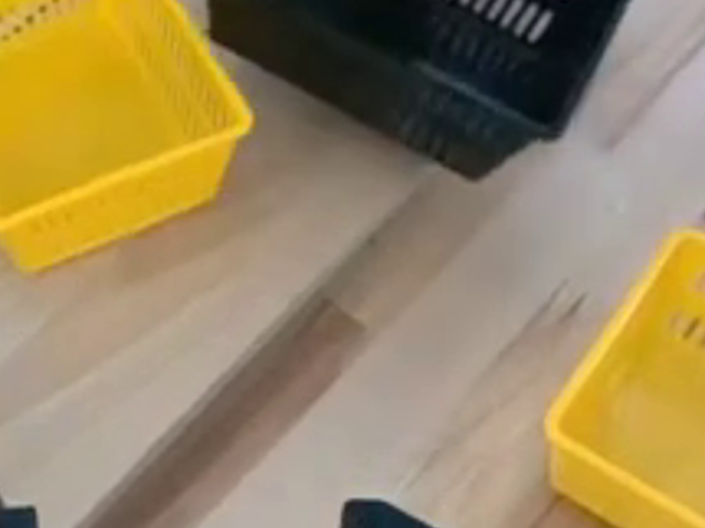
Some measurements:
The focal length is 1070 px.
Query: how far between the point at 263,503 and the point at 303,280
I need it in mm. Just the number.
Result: 94
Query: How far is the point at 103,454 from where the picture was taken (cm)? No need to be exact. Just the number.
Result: 40
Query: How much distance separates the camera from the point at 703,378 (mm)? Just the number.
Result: 492
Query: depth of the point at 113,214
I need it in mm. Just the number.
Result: 434
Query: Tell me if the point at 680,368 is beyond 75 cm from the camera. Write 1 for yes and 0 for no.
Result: 0
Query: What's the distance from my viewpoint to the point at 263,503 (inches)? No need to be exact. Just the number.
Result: 17
